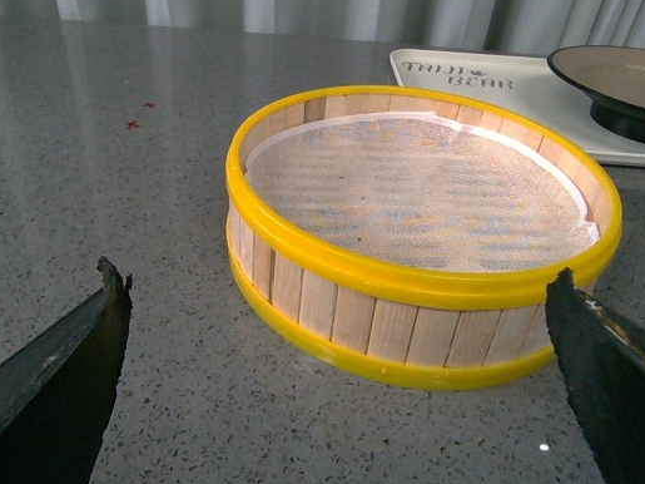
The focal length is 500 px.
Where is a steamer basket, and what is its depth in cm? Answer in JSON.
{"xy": [387, 322], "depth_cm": 21.7}
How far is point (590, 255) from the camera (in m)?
0.223
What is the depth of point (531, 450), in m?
0.211
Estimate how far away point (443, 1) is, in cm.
71.5
